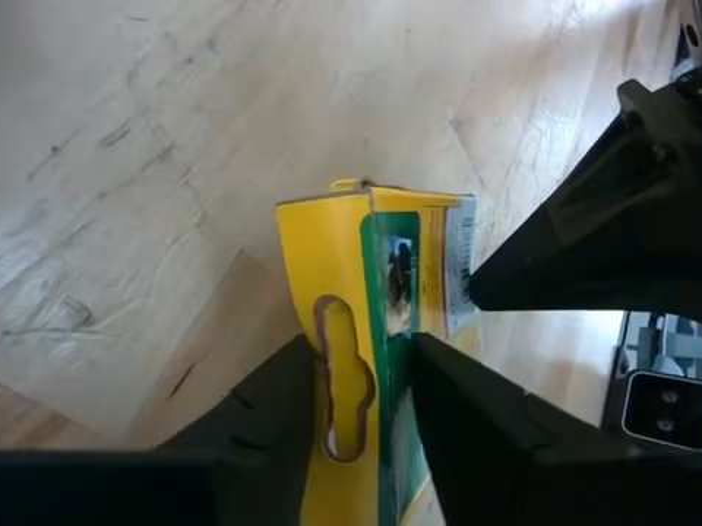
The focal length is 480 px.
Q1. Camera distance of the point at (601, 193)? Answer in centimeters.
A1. 14.3

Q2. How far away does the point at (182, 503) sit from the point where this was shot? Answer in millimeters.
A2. 34

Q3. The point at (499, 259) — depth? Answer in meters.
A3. 0.163

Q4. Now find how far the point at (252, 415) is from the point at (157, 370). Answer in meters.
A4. 0.040

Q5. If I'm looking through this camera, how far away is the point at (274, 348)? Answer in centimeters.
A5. 11.7

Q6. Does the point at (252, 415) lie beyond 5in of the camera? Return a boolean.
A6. false

